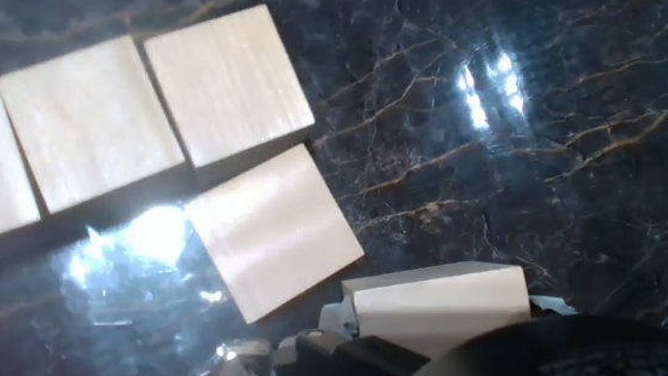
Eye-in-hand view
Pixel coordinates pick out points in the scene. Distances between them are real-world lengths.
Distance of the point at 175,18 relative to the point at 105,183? The 3D distance between the point at 105,183 and the point at 175,18 comes to 4.7 inches.
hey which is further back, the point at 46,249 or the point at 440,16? Comparing the point at 440,16 and the point at 46,249, the more distant object is the point at 440,16.
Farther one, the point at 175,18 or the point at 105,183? For the point at 175,18 versus the point at 105,183, the deeper object is the point at 175,18.
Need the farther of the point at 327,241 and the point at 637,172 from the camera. Checking the point at 327,241 against the point at 637,172, the farther from the camera turns out to be the point at 637,172.
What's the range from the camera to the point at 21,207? The point at 21,207 is at a depth of 8.8 inches.
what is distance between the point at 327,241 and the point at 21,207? The distance of the point at 327,241 from the point at 21,207 is about 5.0 inches.
